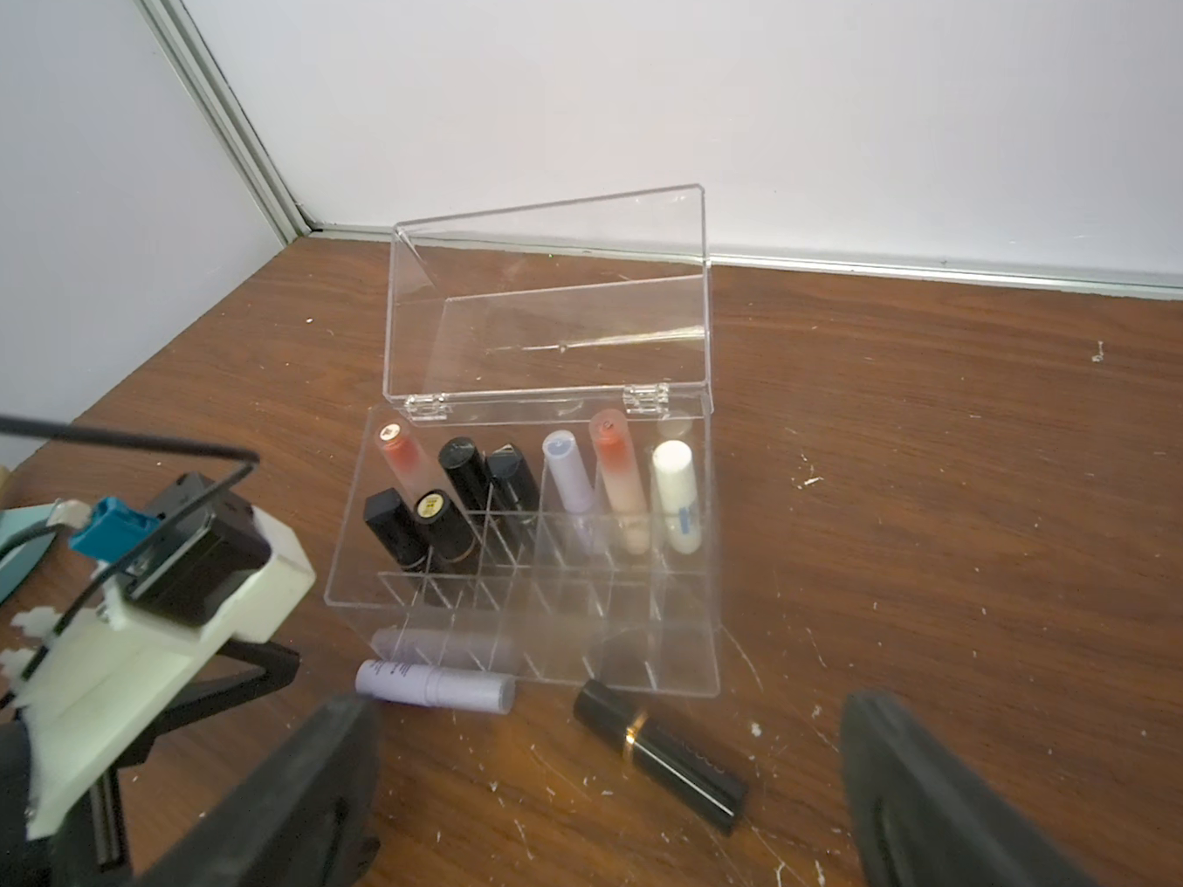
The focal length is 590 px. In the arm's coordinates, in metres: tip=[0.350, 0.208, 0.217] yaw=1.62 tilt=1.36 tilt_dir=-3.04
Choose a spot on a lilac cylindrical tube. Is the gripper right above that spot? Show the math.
Lilac cylindrical tube: at (437, 686)
Spot straight below the gripper: below the image
Offset right in the image ≈ -0.111 m
Offset up in the image ≈ 0.098 m
Image right, in the arm's axes = (cos(yaw), sin(yaw)) = (cos(1.62), sin(1.62)) = (-0.049, 0.999)
Image up, in the arm's axes = (-sin(yaw), cos(yaw)) = (-0.999, -0.049)
Move = offset right × image right + offset up × image up = -0.111 × (-0.049, 0.999) + 0.098 × (-0.999, -0.049) = (-0.092, -0.116) m
New position = tip + move = (0.350, 0.208) + (-0.092, -0.116) = (0.258, 0.092) m
Distance to move = √((-0.092)² + (-0.116)²) = 0.148 m
Lined up (within 0.02 m)? 0.148 ≥ 0.02, so no
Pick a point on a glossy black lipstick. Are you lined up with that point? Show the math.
Glossy black lipstick: at (660, 748)
Spot straight below the gripper: below the image
Offset right in the image ≈ -0.002 m
Offset up in the image ≈ 0.064 m
Image right, in the arm's axes = (cos(yaw), sin(yaw)) = (cos(1.62), sin(1.62)) = (-0.049, 0.999)
Image up, in the arm's axes = (-sin(yaw), cos(yaw)) = (-0.999, -0.049)
Move = offset right × image right + offset up × image up = -0.002 × (-0.049, 0.999) + 0.064 × (-0.999, -0.049) = (-0.064, -0.005) m
New position = tip + move = (0.350, 0.208) + (-0.064, -0.005) = (0.286, 0.203) m
Distance to move = √((-0.064)² + (-0.005)²) = 0.064 m
Lined up (within 0.02 m)? 0.064 ≥ 0.02, so no
